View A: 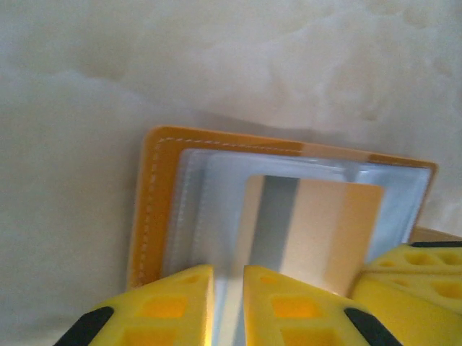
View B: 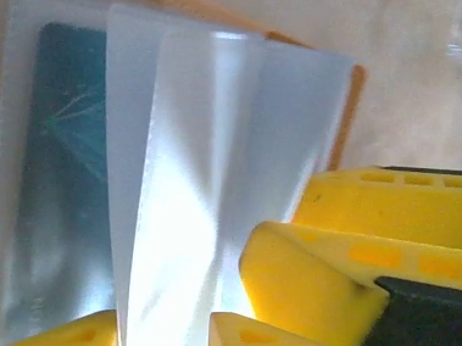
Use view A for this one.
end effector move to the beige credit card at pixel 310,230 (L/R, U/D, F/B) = Right by 3.3 centimetres, then up by 0.2 centimetres, then forward by 2.4 centimetres.
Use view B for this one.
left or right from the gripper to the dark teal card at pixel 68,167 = Left.
